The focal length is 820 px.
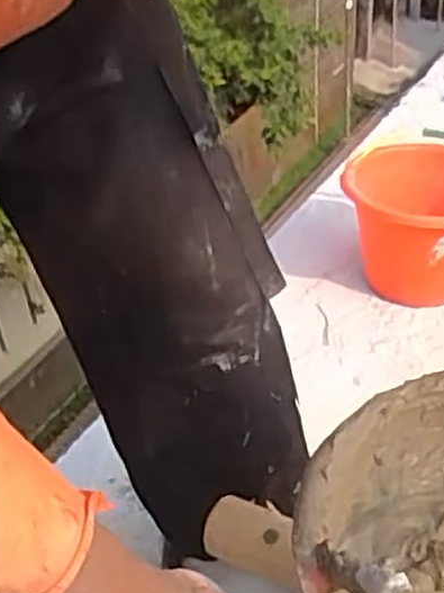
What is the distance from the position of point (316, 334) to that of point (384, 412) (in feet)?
2.486

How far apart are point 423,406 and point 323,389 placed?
2.078 feet

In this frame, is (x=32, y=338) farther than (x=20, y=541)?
Yes

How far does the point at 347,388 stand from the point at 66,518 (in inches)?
36.02

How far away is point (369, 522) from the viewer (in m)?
0.543

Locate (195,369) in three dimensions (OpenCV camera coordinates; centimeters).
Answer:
(-2.4, 6.6, 73.2)

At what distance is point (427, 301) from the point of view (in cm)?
138.7

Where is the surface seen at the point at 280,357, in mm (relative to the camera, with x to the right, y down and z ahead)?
(59, 61, 821)

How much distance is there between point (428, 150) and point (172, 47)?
38.64 inches

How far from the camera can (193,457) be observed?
2.700 feet

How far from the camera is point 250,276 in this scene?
694 mm

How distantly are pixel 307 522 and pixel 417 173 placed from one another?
42.15 inches

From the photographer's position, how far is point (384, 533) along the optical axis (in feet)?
1.755

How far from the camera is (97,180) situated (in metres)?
0.610

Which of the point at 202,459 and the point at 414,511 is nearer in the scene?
the point at 414,511

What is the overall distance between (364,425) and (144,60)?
0.957 feet

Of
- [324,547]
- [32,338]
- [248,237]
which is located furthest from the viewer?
[32,338]

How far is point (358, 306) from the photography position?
55.30 inches

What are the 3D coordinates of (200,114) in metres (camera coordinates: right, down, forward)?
(-0.014, -0.128, 0.614)

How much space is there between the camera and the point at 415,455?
603mm

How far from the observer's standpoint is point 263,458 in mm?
862

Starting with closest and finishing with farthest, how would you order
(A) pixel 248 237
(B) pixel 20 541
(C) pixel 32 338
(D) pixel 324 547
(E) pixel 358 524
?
(B) pixel 20 541 → (D) pixel 324 547 → (E) pixel 358 524 → (A) pixel 248 237 → (C) pixel 32 338

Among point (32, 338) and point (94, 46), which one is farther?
point (32, 338)
